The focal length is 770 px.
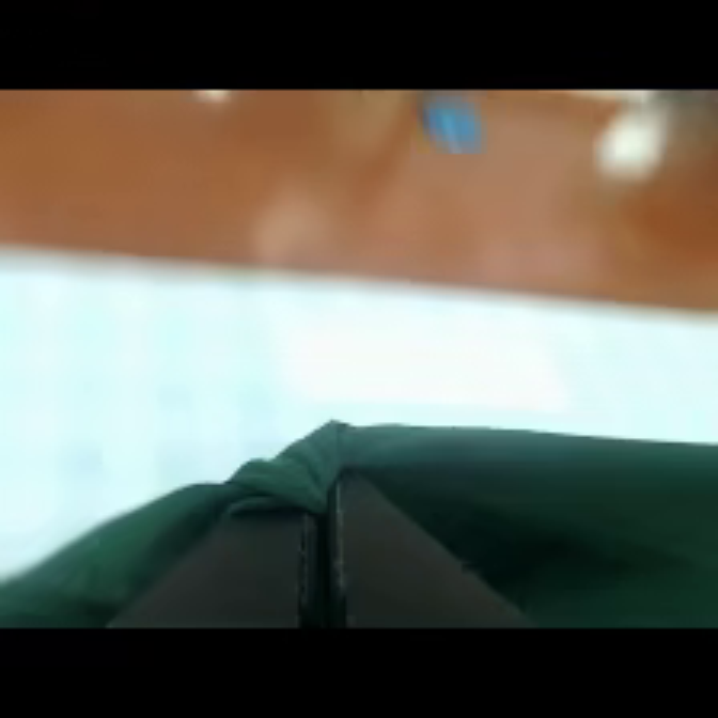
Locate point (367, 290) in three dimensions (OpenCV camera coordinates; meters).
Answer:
(0.036, -0.091, 0.857)

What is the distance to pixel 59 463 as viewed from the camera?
62.2cm

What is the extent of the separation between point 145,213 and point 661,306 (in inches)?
26.29

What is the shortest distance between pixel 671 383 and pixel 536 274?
209 mm

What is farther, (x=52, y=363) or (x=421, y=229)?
(x=421, y=229)

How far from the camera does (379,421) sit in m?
0.751

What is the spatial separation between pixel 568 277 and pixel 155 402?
56.8 cm

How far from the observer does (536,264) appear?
3.218ft

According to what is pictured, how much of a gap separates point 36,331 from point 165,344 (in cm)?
11.4

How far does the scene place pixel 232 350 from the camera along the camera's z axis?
749mm

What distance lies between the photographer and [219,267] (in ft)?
2.644

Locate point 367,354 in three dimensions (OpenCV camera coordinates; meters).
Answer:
(0.034, -0.018, 0.801)

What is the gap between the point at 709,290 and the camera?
41.56 inches

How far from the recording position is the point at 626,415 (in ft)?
2.856

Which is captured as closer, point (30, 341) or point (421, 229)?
point (30, 341)

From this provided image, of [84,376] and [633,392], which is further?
[633,392]

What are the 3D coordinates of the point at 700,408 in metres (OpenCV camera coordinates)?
(0.436, 0.044, 0.918)

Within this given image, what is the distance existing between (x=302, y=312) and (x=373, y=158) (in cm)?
31.0

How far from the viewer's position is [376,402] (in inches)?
30.22

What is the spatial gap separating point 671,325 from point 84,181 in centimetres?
73.9

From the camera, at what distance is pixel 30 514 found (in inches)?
23.08
